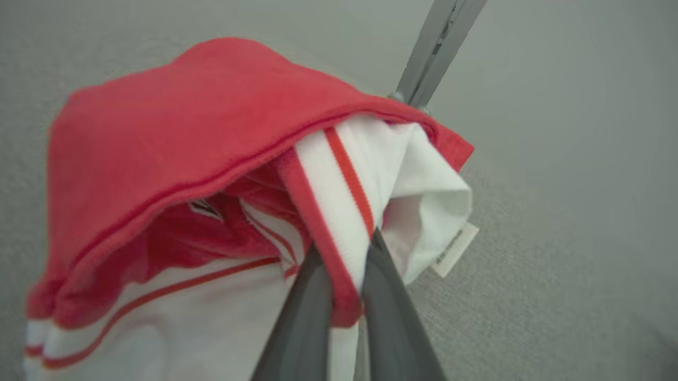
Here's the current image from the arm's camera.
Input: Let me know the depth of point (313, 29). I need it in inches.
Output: Roughly 23.2 in.
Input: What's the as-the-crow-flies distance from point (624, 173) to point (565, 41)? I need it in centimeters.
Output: That's roughly 25.6 cm.
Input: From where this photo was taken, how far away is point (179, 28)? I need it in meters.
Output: 0.269 m from the camera.
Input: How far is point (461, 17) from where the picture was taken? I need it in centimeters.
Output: Looks like 44.0 cm.
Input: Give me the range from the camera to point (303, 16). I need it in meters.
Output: Its depth is about 0.583 m.
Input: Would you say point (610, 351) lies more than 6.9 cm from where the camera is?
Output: yes
